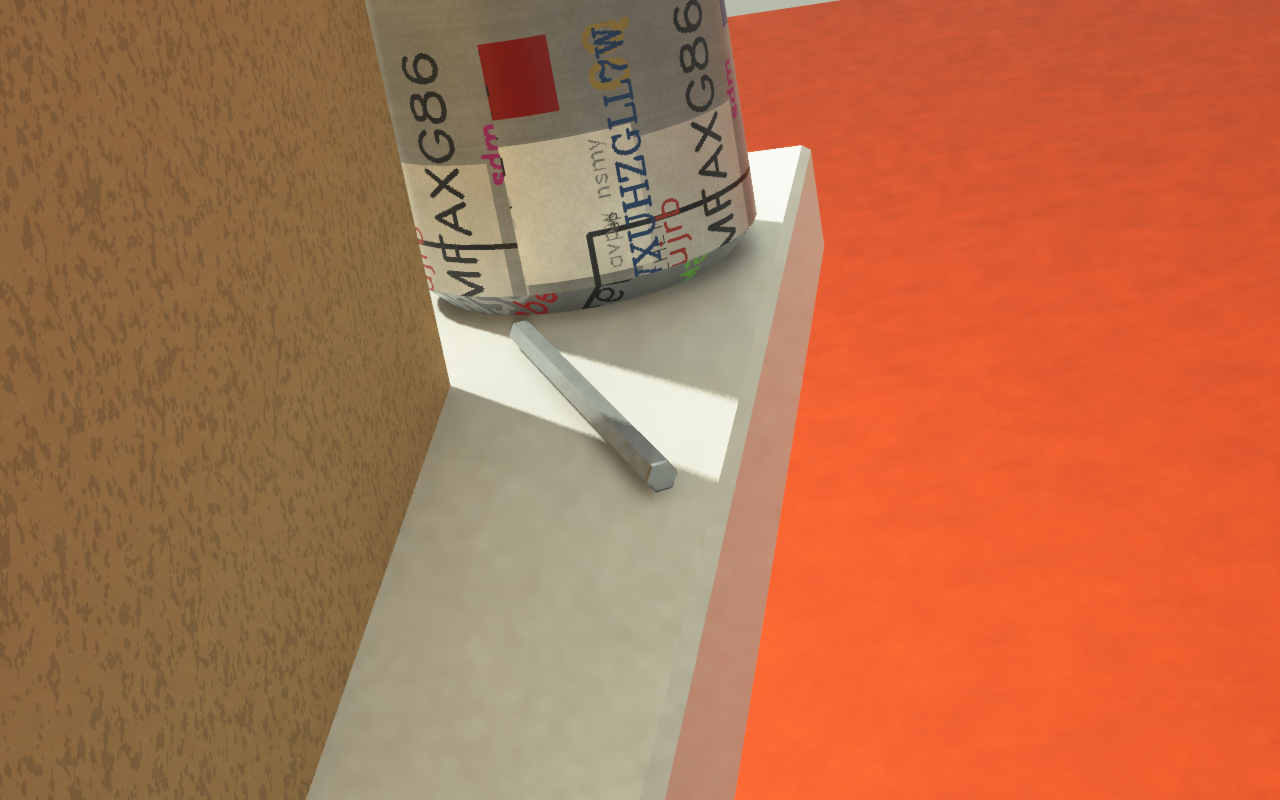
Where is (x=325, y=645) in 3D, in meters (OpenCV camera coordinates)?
(-0.038, 0.030, 0.215)

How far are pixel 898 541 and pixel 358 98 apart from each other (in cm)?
139.4

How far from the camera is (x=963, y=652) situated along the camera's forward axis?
142.8cm

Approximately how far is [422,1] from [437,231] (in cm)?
4.6

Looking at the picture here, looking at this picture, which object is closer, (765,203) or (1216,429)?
(765,203)

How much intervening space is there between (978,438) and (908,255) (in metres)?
0.674

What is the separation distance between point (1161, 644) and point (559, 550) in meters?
1.228

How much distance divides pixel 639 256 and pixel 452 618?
12.7cm

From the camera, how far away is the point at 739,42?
4.300 m

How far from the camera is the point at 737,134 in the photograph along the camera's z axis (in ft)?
1.183

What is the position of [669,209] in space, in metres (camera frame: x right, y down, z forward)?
(0.006, -0.037, 0.345)

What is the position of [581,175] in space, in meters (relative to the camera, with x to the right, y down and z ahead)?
(-0.011, -0.043, 0.337)

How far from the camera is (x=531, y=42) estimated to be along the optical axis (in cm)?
32.8

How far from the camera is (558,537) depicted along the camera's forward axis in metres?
0.252

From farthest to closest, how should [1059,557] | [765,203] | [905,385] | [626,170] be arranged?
1. [905,385]
2. [1059,557]
3. [765,203]
4. [626,170]

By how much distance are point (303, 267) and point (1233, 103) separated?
292.7 cm

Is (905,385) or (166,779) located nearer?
(166,779)

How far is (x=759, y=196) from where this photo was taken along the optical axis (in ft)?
1.351

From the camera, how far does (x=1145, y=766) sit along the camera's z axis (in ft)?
4.071

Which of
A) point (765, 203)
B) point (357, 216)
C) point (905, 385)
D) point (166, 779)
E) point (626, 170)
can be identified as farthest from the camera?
point (905, 385)

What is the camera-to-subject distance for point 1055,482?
169.5 cm

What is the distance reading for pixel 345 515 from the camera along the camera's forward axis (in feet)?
0.768
